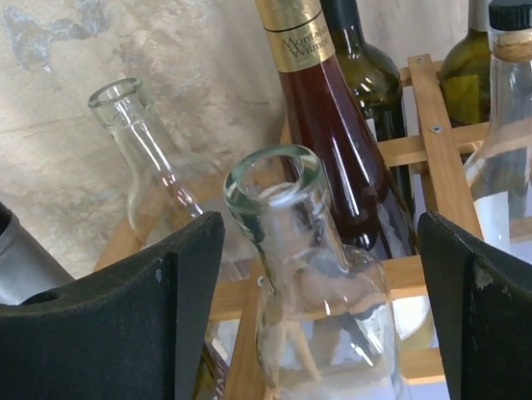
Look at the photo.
In the approach direction, what's the distance between the fingertips and the brown bottle seen at (327,122)? Measure in mm. -> 74 mm.
How far ahead of the fingertips, along the approach axis, is the rack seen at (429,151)? Measure in mm. -> 97 mm.
Would you say the rack is left or right of the gripper? -> Right.
